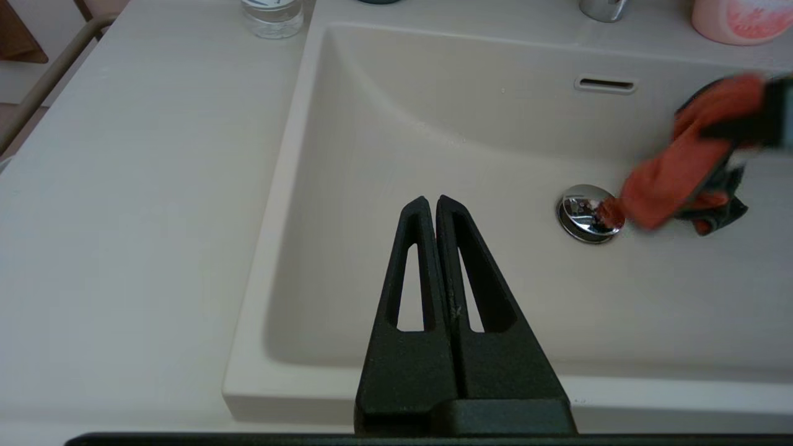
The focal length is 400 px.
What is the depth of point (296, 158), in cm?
27.0
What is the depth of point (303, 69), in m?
0.327
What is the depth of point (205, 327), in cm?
27.2
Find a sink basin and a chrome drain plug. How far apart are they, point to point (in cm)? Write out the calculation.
Sink basin: at (488, 119), depth ≈ 44.4 cm
Chrome drain plug: at (590, 217), depth ≈ 42.2 cm
Gap across the image ≈ 15.1 cm
Depth gap = 44.4 - 42.2 = 2.2 cm
Straight-line distance = √(gap across the image² + depth gap²) = √(15.1² + 2.2²) = 15.3 cm
